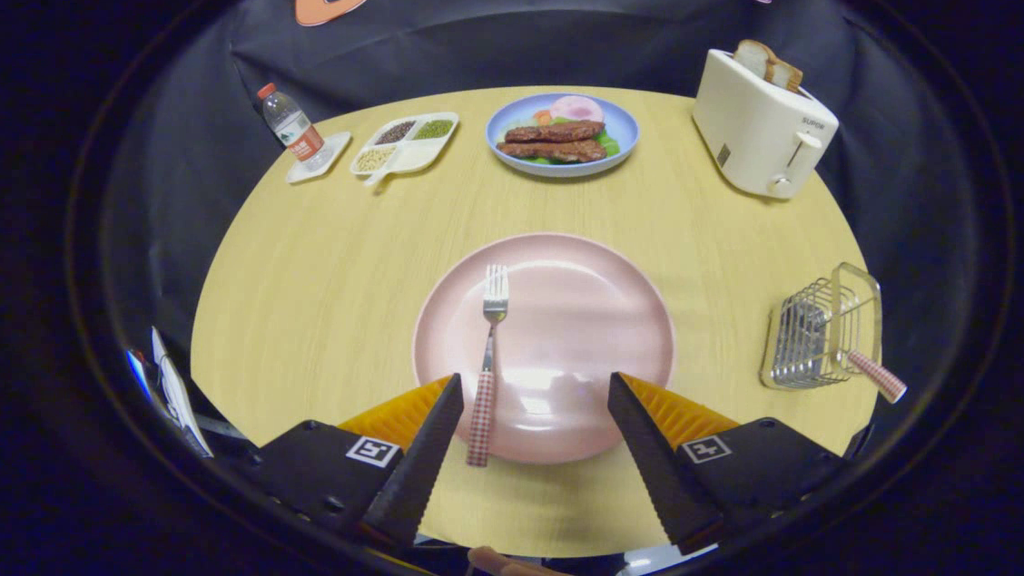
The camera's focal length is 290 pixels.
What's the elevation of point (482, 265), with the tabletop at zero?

Its height is 19 mm.

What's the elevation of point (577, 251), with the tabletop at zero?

Its height is 20 mm.

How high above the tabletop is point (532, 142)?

It's 32 mm up.

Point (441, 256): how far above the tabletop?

Its height is 0 mm.

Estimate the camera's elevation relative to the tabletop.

It's 240 mm up.

